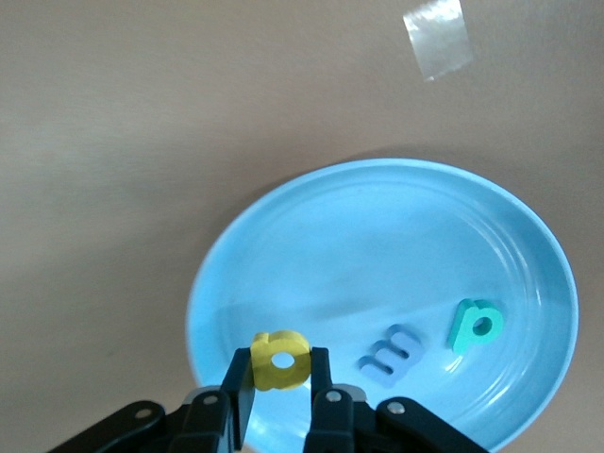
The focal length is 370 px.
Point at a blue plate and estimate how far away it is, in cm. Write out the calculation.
Pixel: (378, 246)
Endpoints: (212, 250), (577, 333)
Span in pixels = √((577 - 212)² + (333 - 250)²) = 374 px
Real span ≈ 18.4 cm
Depth = focal length · real span / span in pixels = 370 · 18.4 / 374 = 18.2 cm
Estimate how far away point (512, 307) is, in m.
0.196
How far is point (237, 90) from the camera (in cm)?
17.0
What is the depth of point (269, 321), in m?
0.205
